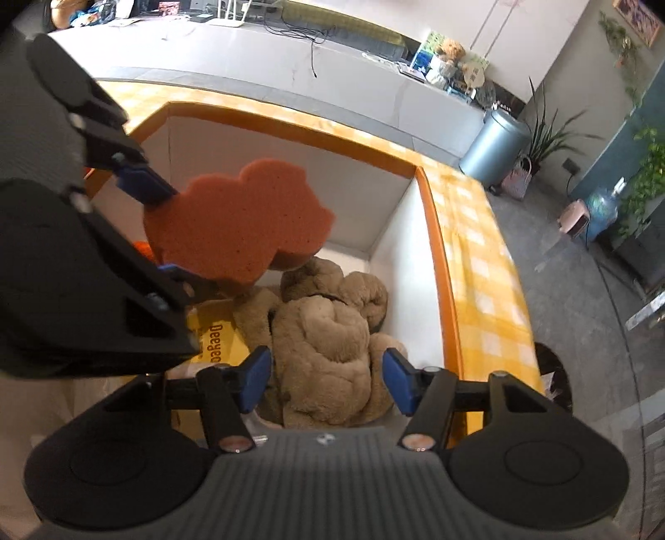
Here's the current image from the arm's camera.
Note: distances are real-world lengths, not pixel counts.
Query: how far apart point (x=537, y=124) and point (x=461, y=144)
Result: about 1.9 feet
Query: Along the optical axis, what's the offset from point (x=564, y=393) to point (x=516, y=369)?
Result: about -0.9 feet
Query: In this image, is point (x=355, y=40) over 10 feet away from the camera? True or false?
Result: false
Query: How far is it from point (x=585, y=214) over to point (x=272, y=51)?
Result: about 6.7 feet
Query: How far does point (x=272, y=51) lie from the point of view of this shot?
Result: about 4.1 feet
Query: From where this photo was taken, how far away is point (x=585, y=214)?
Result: about 4.7 feet
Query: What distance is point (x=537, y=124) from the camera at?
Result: about 4.7 feet
